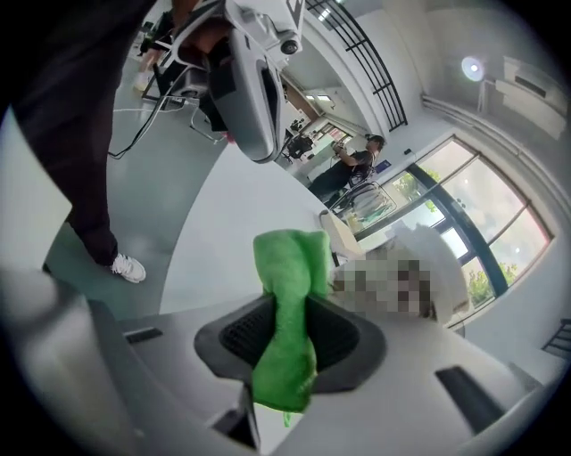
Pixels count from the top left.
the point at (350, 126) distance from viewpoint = 4342 mm
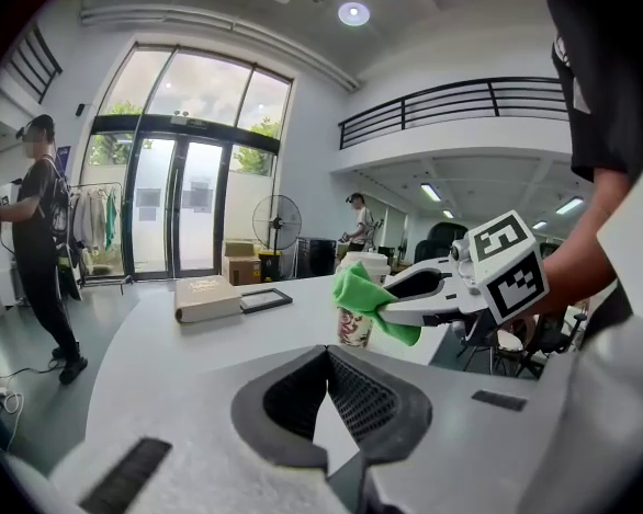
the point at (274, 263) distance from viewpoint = 2771 mm
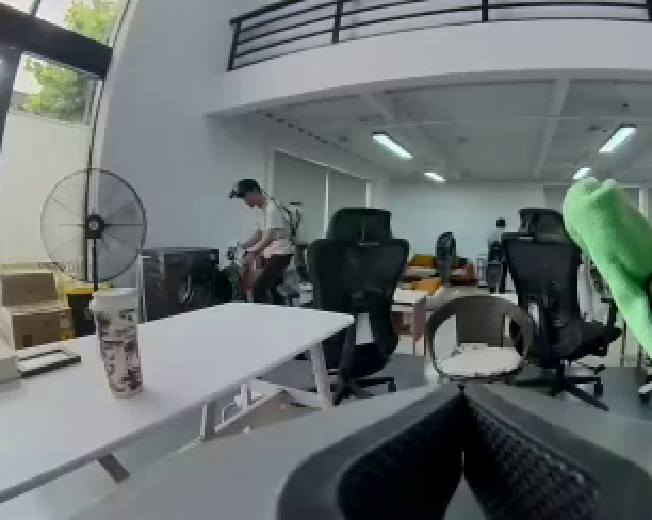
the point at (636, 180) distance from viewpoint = 4019 mm
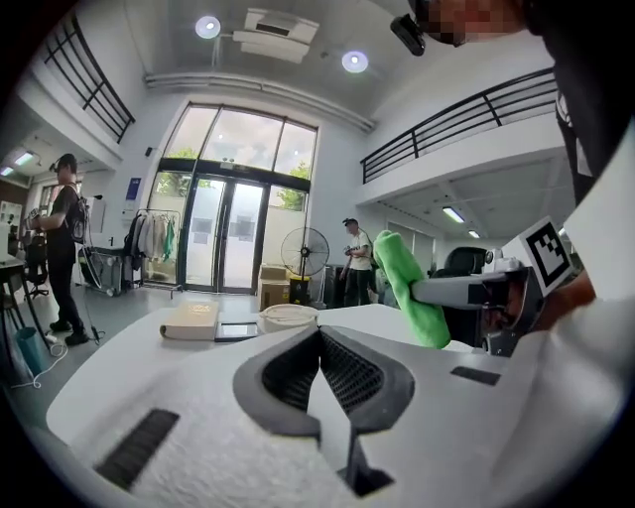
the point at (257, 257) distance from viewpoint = 3046 mm
